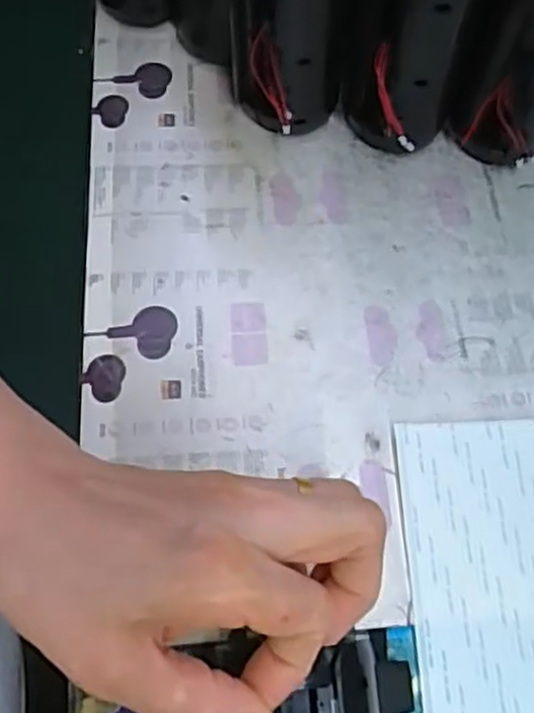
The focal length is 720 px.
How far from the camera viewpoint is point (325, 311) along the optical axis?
40.1 centimetres

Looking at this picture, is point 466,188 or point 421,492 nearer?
point 421,492

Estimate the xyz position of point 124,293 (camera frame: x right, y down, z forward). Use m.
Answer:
(-0.078, -0.035, 0.397)

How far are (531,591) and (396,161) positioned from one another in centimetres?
25.6

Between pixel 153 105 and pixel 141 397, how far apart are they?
0.196 metres

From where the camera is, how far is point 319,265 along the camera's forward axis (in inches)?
16.20

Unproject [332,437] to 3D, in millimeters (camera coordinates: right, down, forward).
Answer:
(34, 41, 370)

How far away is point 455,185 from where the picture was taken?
43.8 centimetres

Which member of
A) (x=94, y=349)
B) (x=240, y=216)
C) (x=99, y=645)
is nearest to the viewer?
(x=99, y=645)

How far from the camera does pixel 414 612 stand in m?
0.333

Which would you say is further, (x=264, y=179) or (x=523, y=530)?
(x=264, y=179)

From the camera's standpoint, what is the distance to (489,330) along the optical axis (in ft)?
1.307

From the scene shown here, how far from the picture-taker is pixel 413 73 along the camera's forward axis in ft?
1.215

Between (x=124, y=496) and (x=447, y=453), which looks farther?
(x=447, y=453)

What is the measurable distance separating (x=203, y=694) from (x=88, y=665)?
3.8 cm

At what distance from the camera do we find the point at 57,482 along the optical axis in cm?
25.6

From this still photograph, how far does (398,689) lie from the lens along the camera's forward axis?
0.310 m

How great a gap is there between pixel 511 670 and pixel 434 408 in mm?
126

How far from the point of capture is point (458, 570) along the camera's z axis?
1.119 ft

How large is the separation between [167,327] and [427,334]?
142mm

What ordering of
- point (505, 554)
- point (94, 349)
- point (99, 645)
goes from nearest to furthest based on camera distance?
point (99, 645) < point (505, 554) < point (94, 349)

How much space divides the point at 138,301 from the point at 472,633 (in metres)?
0.234

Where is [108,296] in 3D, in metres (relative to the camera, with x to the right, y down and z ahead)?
(-0.086, -0.033, 0.395)
